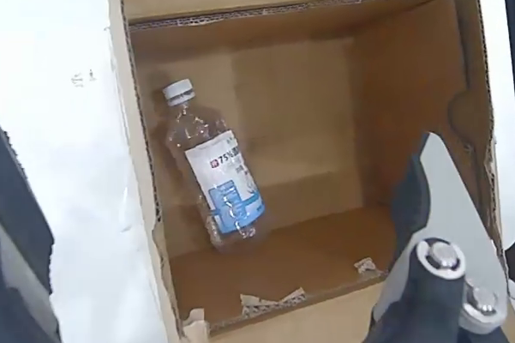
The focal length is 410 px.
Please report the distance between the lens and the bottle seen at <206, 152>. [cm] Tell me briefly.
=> From the viewpoint of this photo, the bottle seen at <206, 152> is 39.4 cm away.
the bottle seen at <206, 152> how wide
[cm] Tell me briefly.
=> The span of the bottle seen at <206, 152> from edge to edge is 5.7 cm.
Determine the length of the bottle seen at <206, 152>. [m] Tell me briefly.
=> The longest visible dimension of the bottle seen at <206, 152> is 0.181 m.
